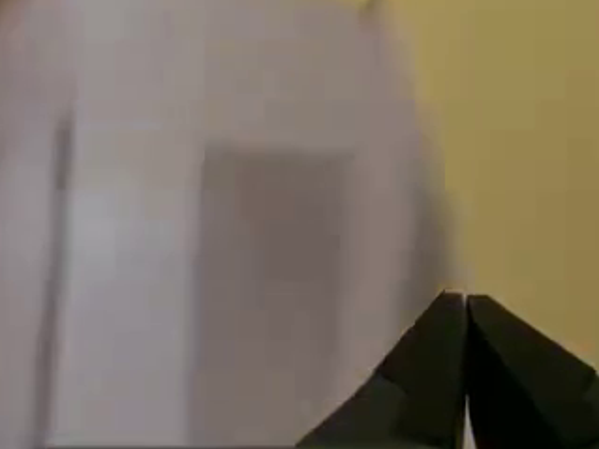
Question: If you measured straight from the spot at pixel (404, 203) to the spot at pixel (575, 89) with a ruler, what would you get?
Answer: 4.1 cm

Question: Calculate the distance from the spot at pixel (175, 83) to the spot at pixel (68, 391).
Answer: 8.4 cm

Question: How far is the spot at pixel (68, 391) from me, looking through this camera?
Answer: 17.0 cm

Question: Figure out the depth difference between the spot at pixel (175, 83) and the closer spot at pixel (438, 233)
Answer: 3.0 cm

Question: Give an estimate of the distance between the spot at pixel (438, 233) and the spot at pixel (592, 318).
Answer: 3.5 cm

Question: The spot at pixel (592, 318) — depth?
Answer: 11.0 cm

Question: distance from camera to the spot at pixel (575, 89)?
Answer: 11.1 cm

